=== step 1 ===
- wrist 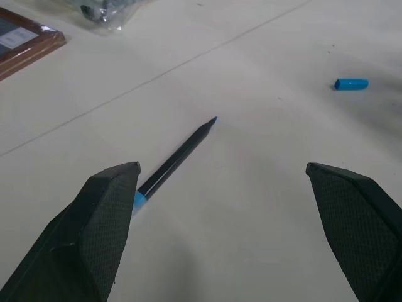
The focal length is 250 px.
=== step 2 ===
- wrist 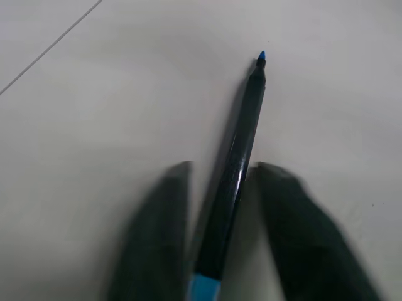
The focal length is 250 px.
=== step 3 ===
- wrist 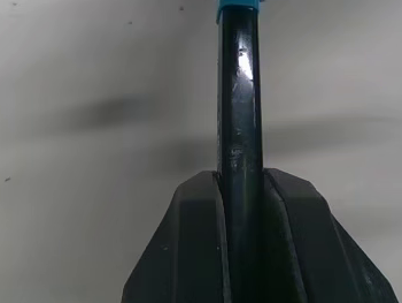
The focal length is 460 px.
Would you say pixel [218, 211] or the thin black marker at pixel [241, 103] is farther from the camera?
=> thin black marker at pixel [241, 103]
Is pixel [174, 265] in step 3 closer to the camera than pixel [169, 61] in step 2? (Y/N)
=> Y
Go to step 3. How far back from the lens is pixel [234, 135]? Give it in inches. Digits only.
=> 3.7
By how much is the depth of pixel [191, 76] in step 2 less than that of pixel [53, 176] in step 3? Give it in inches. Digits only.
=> 3.0
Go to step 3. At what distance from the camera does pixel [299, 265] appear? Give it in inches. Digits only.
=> 2.6
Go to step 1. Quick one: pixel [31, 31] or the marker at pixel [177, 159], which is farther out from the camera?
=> pixel [31, 31]
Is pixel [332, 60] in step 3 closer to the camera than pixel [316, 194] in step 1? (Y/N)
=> N
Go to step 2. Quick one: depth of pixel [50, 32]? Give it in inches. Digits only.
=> 4.8
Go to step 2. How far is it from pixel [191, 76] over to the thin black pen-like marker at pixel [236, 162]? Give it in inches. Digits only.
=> 1.9
